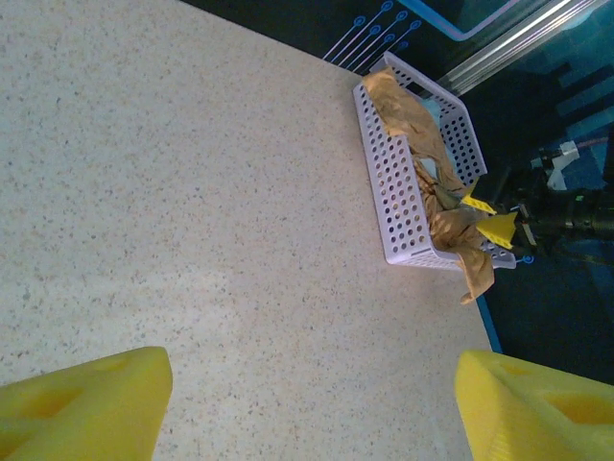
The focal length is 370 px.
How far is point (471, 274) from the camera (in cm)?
50.6
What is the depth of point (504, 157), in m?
0.678
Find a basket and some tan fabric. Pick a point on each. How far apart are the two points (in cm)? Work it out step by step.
Basket: pixel (399, 206), depth: about 52.1 cm
Tan fabric: pixel (455, 234), depth: about 54.3 cm
Offset in the image plane: about 9.6 cm
Depth offset = 54.3 - 52.1 = 2.2 cm
Straight-line distance = sqrt(offset in the image plane^2 + depth offset^2) = sqrt(9.6^2 + 2.2^2) = 9.8 cm
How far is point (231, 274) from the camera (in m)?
0.371
